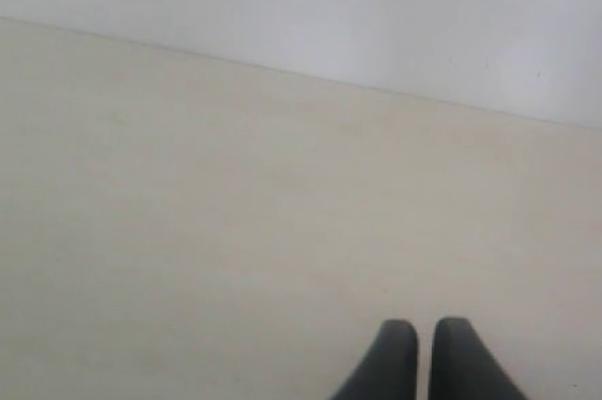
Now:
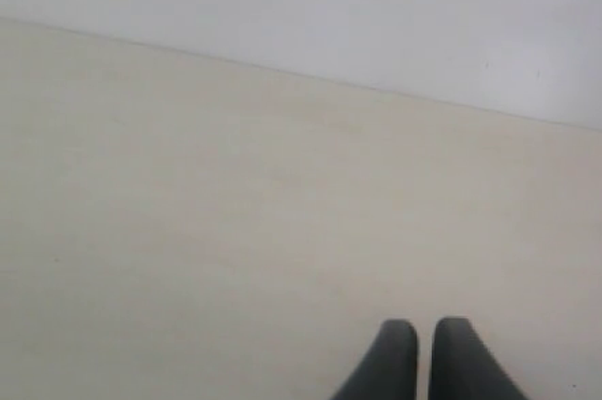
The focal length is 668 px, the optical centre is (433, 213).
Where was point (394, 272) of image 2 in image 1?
[394, 273]
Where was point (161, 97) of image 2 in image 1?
[162, 99]
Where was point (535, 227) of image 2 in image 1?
[536, 228]
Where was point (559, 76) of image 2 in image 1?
[559, 77]
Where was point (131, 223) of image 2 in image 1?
[131, 225]
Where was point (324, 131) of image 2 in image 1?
[325, 132]
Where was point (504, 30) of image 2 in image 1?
[504, 31]
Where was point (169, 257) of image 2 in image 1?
[169, 258]
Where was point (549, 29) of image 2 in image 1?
[549, 29]
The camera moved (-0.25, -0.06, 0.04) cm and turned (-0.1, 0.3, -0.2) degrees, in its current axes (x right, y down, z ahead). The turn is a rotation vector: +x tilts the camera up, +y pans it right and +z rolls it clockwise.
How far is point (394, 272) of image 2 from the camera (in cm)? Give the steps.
In image 1: (394, 273)
Lens distortion: small
Corrected for the turn = (394, 273) rotated by (0.1, -0.3, 0.2) degrees = (390, 272)
Parallax in x = 390 - 394 = -4 px, too small to triangulate
Depth ≈ 45.4 cm
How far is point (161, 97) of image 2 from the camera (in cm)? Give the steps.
In image 1: (162, 99)
Lens distortion: small
Corrected for the turn = (162, 99) rotated by (0.1, -0.3, 0.2) degrees = (158, 97)
Parallax in x = 158 - 161 = -3 px, too small to triangulate
Depth ≈ 60.3 cm
